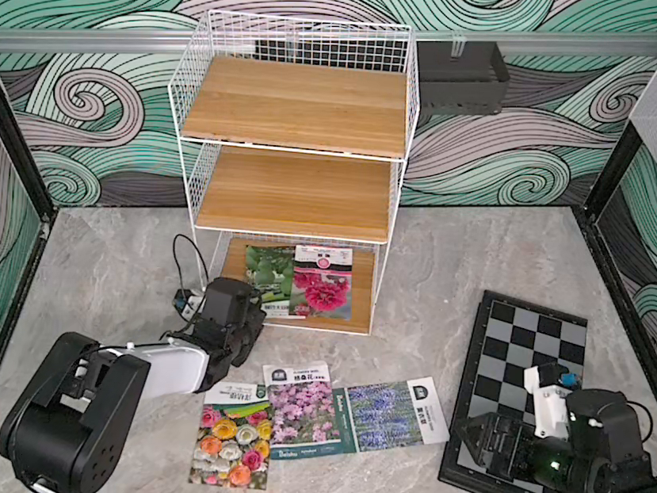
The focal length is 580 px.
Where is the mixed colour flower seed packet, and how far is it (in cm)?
(231, 449), 89.6 cm
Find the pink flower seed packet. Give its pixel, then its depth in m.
(310, 417), 0.928 m
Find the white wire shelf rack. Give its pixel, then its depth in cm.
(296, 132), 75.0 cm
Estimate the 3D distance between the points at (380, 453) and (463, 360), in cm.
22.9
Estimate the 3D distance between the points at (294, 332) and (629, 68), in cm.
76.3
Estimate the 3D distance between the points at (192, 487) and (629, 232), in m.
0.96
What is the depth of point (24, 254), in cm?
120.4
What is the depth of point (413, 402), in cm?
94.9
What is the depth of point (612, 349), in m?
1.02
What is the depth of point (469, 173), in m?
1.23
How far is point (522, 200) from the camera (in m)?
1.27
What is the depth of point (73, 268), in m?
1.14
